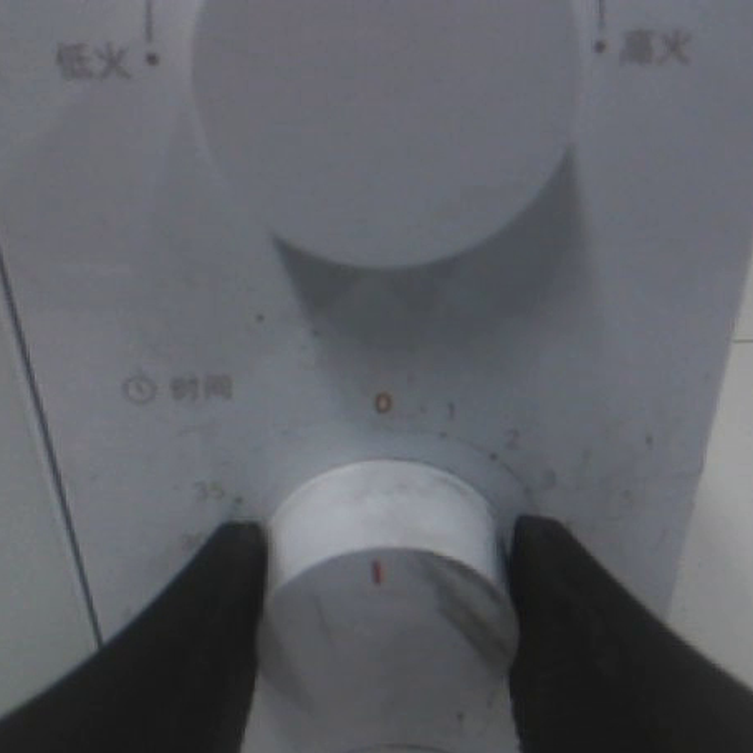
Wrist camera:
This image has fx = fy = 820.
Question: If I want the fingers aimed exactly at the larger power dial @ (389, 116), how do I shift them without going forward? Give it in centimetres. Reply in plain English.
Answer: That's 0.0 cm to the right and 6.6 cm up.

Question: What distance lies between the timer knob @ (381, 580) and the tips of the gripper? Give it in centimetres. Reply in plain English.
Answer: About 1.4 cm straight-line.

